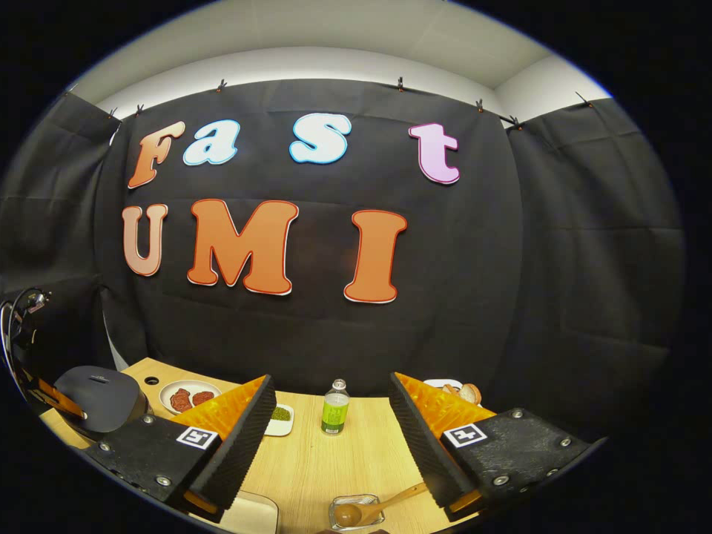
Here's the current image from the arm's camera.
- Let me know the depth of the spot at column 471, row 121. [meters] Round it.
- 0.78 meters
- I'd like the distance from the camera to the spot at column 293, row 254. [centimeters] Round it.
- 66 centimeters
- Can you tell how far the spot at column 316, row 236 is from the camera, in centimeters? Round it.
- 67 centimeters
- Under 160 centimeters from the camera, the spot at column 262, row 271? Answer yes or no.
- Yes
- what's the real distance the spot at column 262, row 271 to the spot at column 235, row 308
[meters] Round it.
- 0.16 meters
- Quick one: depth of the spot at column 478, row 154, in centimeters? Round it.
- 77 centimeters
